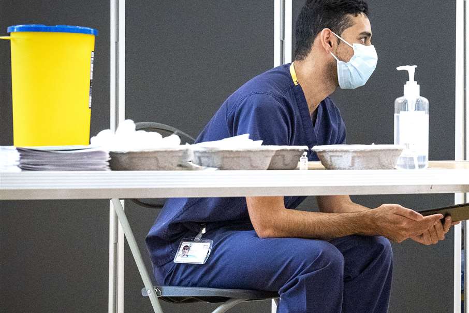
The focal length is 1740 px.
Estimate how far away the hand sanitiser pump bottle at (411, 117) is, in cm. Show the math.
Edge pixels: (412, 65), (411, 169)
Actual span: about 24.0 cm
Span in pixels = sqrt((412 - 411)^2 + (169 - 65)^2) = 104 px
Depth = focal length * actual span / span in pixels = 1740 * 24.0 / 104 = 401.5 cm
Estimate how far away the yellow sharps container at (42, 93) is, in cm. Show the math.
Edge pixels: (48, 25), (48, 146)
Actual span: about 23.6 cm
Span in pixels = 146 - 25 = 121 px
Depth = focal length * actual span / span in pixels = 1740 * 23.6 / 121 = 339.4 cm
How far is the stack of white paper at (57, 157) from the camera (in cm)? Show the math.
Edge pixels: (18, 158), (109, 158)
Actual span: about 14.9 cm
Span in pixels = 109 - 18 = 91 px
Depth = focal length * actual span / span in pixels = 1740 * 14.9 / 91 = 284.9 cm
